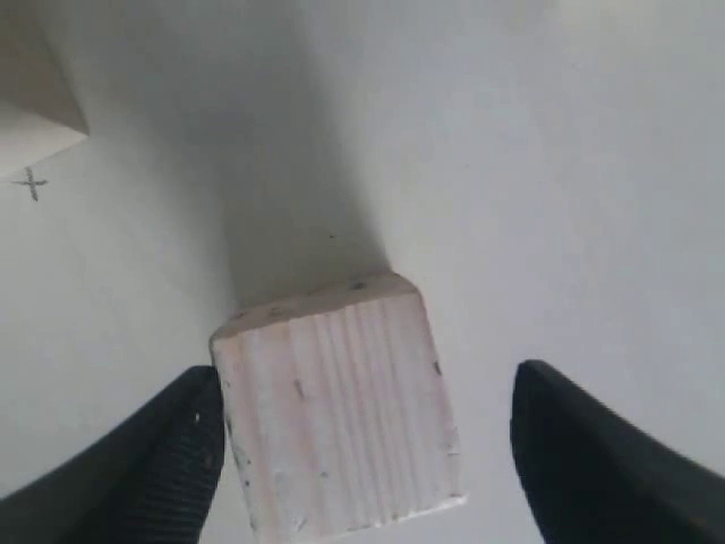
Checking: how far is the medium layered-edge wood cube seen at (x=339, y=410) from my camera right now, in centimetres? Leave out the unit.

12.1

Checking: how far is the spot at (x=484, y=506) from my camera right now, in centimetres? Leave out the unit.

17.9

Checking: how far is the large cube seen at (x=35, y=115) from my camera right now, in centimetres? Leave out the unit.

13.1

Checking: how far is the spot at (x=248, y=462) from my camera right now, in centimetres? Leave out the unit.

12.1

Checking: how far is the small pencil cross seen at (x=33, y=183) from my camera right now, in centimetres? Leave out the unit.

16.3

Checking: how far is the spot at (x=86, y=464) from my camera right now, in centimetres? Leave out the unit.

8.0

